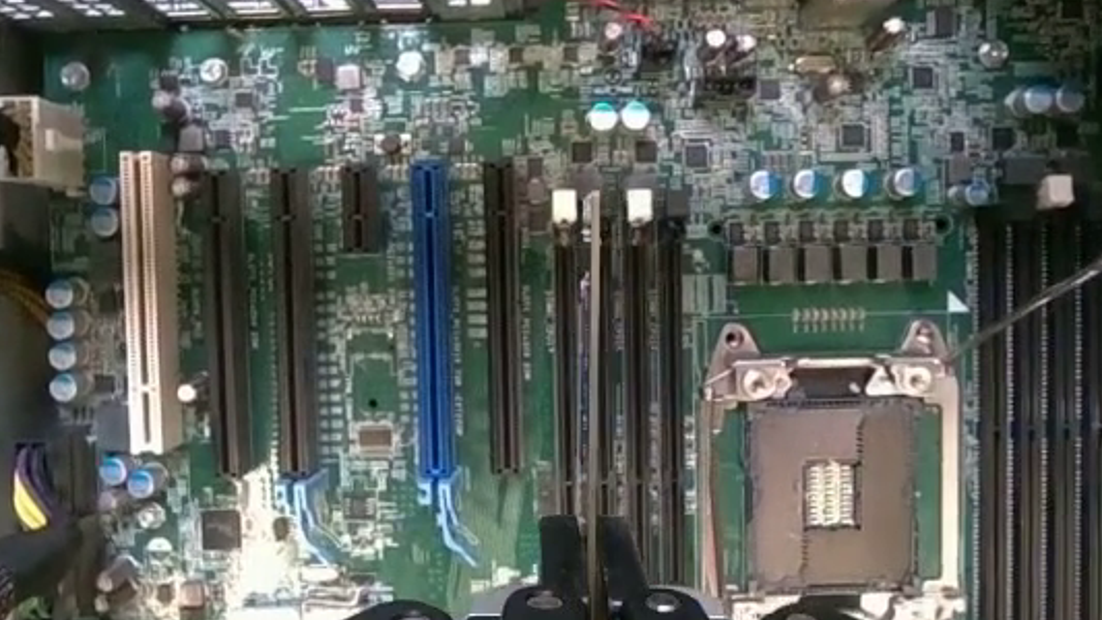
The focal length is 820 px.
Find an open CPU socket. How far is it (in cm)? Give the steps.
Pixel: (825, 482)
Opposite edges: (744, 482), (957, 480)
Size in pixels = √((957 − 744)² + (482 − 480)²) = 213 px
Real size ≈ 6.3 cm
Depth = focal length × real size / size in pixels = 820 × 6.3 / 213 = 24.3 cm
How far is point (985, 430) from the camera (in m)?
0.238
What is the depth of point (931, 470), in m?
0.238
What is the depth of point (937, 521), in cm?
23.9
